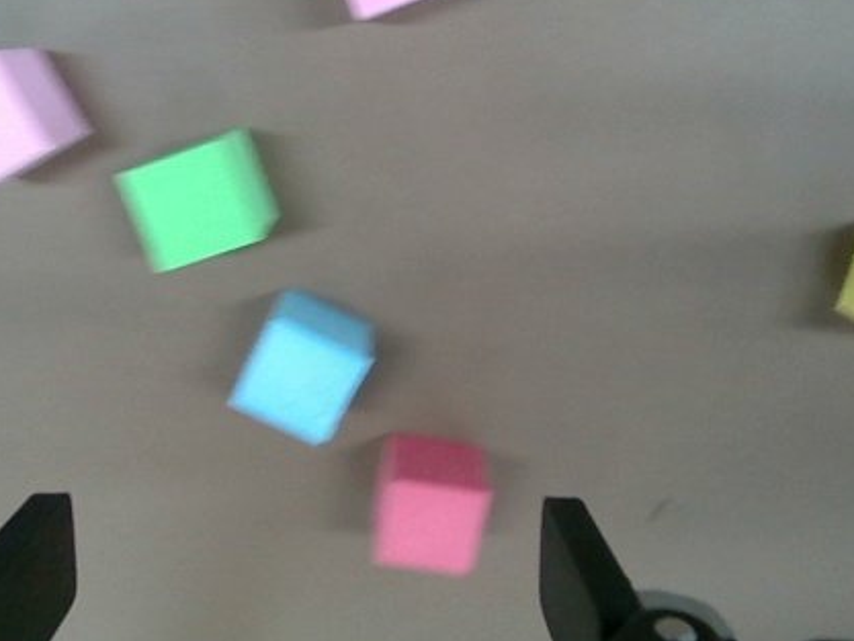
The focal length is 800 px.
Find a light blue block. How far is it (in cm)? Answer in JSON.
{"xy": [312, 357], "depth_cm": 46.1}
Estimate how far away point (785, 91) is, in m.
0.474
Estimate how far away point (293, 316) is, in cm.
46.8
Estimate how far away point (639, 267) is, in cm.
50.4
